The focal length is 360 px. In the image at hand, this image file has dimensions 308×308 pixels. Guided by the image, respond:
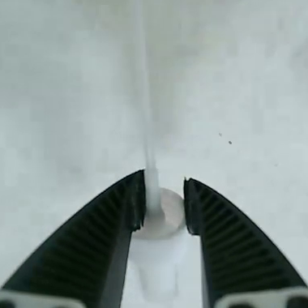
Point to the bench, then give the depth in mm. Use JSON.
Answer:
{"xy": [11, 75], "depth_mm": 162}

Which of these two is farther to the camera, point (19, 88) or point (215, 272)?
point (19, 88)

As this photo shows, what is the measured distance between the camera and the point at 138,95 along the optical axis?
16.9cm

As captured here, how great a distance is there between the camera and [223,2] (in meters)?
0.152

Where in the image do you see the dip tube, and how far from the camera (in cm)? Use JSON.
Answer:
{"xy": [145, 75], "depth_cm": 16.5}

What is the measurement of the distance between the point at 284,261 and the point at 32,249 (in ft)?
0.496

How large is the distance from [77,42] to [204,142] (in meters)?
0.074

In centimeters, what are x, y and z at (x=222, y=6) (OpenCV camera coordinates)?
(2.9, -6.3, 15.3)

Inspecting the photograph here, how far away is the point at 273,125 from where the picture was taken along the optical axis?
0.180 m

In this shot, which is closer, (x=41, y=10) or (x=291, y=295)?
(x=291, y=295)

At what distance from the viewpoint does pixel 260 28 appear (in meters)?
0.158

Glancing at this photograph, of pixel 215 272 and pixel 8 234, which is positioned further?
pixel 8 234

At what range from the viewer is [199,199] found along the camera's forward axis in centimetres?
12.7

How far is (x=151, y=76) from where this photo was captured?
0.165 metres

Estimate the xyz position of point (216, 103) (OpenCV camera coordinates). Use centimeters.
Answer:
(3.0, -2.4, 17.2)

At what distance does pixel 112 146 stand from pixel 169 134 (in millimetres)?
28

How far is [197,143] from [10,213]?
102 mm

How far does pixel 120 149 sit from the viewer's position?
0.180 m

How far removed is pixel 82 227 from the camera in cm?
10.8
